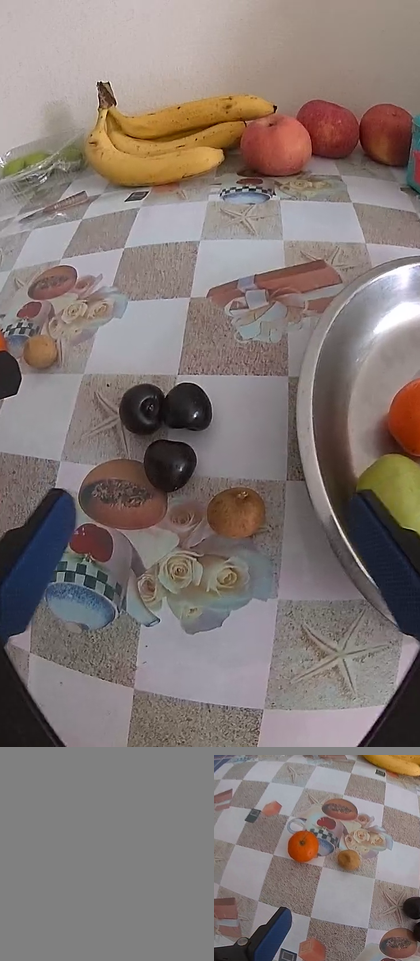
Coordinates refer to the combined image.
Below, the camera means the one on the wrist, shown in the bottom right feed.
which one is more distant point (328,842) or point (260,943)
Answer: point (328,842)
the depth at point (369,879), in cm?
Answer: 18.1 centimeters
Going by depth from the camera, is point (299,858) the nearer one relative to point (346,808)? Answer yes or no.
Answer: yes
I'm checking: point (355,818) further than 9 centimeters from the camera? Answer yes or no.
Answer: yes
Estimate depth: point (303,913). Use cm.
Answer: 17.0 centimeters
Point (260,943) to point (299,858), how far, in cm?
Answer: 11.3 centimeters
Calculate the distance from point (303,913) to point (328,842). Use cm.
Answer: 9.3 centimeters
